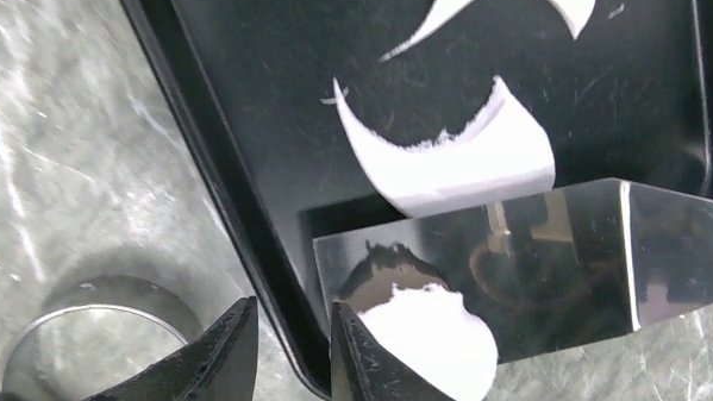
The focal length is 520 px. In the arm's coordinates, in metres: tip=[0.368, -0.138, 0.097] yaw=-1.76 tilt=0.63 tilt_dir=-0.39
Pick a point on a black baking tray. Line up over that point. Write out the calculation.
Black baking tray: at (649, 94)
Spot straight below the gripper: (276, 242)
Error right in the picture ≈ 0.172 m
Error up in the picture ≈ 0.065 m
Picture right, in the arm's axes = (cos(yaw), sin(yaw)) = (cos(-1.76), sin(-1.76)) = (-0.188, -0.982)
Picture up, in the arm's axes = (-sin(yaw), cos(yaw)) = (0.982, -0.188)
Move = error right · picture right + error up · picture up = 0.172 · (-0.188, -0.982) + 0.065 · (0.982, -0.188) = (0.031, -0.181) m
Goal = tip + move = (0.368, -0.138) + (0.031, -0.181) = (0.399, -0.319) m
Distance to move = √(0.031² + (-0.181)²) = 0.184 m
Lined up before moving (within 0.02 m)? 0.184 ≥ 0.02, so no
